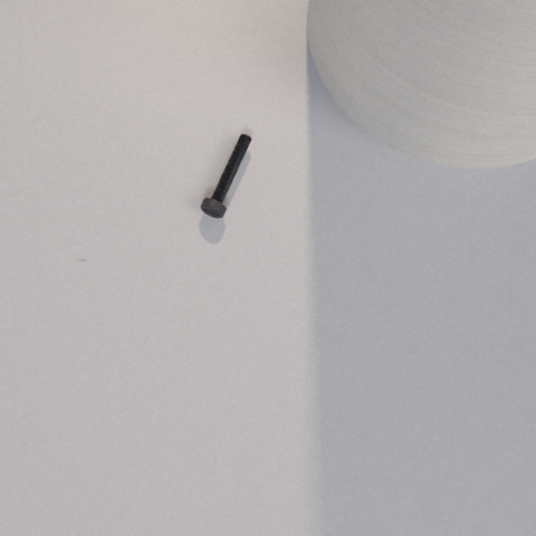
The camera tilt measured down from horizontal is 71°.
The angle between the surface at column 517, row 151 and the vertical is 2°.
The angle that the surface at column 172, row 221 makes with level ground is 0°.
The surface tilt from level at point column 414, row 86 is 88°.
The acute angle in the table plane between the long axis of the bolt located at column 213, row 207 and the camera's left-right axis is 68°.
